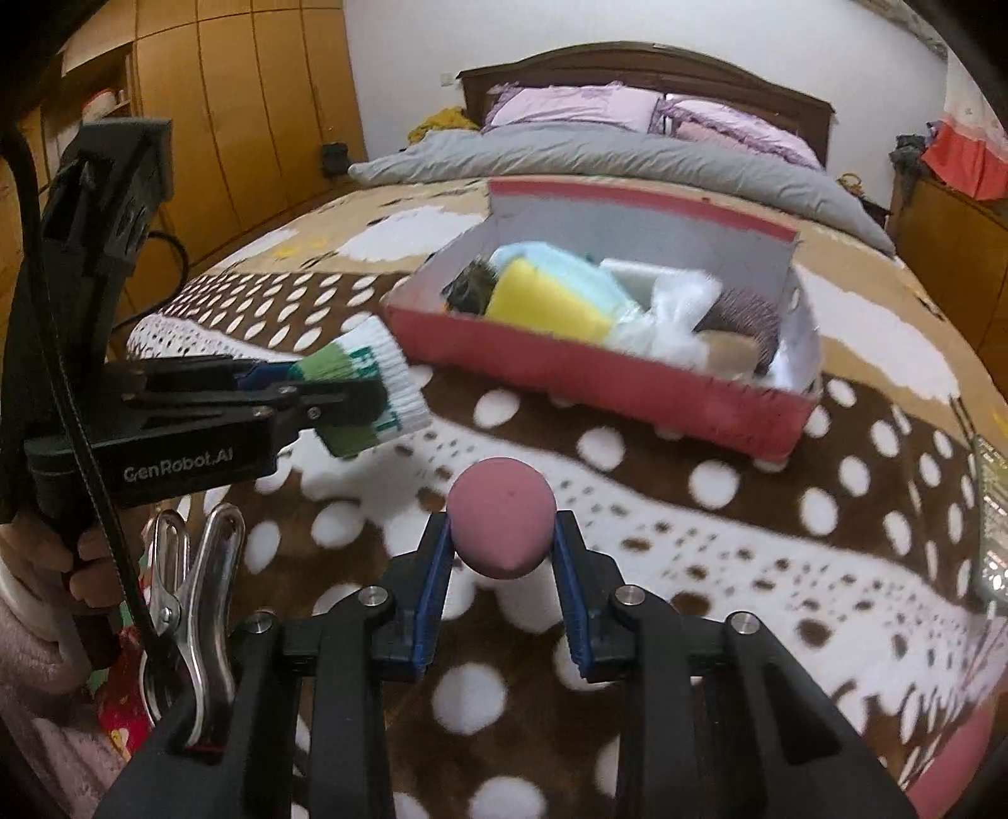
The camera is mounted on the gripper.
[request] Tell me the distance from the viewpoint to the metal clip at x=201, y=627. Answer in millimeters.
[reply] About 55 millimeters from the camera.
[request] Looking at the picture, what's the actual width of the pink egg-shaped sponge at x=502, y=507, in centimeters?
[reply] Looks like 3.2 centimeters.
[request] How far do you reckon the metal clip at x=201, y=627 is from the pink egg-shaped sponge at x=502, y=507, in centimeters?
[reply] 8.8 centimeters or so.
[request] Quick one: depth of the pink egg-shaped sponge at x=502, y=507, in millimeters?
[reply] It's about 112 millimeters away.
